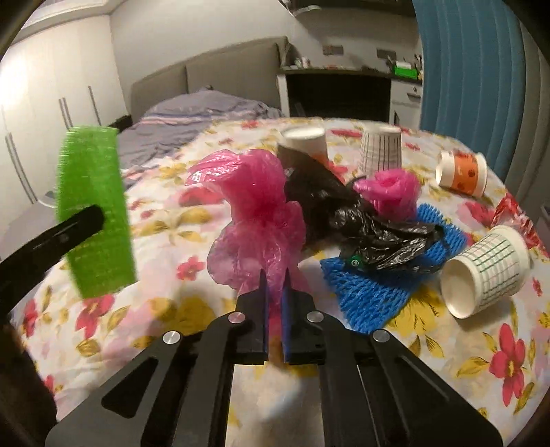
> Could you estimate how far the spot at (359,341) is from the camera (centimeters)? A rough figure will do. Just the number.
7
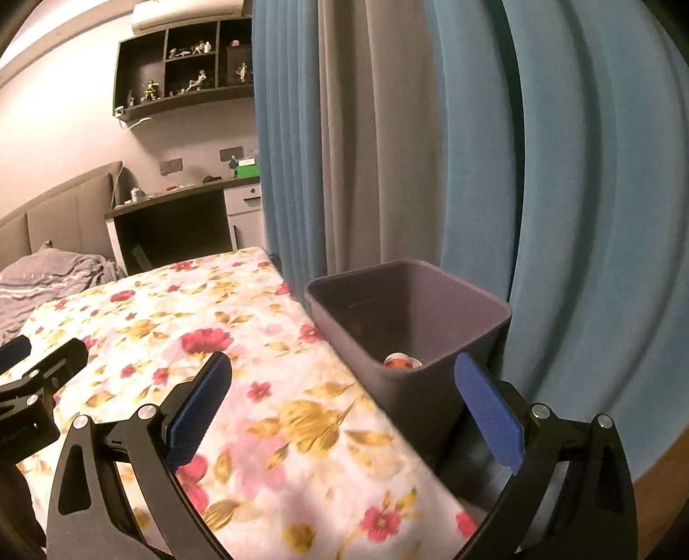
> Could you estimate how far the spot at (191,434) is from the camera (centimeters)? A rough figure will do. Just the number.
7
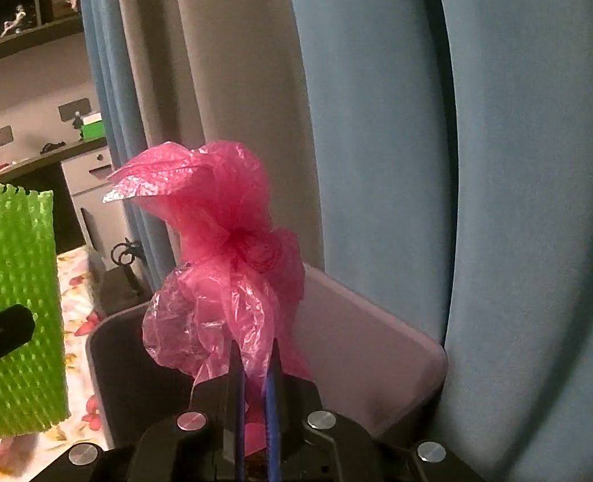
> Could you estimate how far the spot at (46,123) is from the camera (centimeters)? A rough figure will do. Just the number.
146
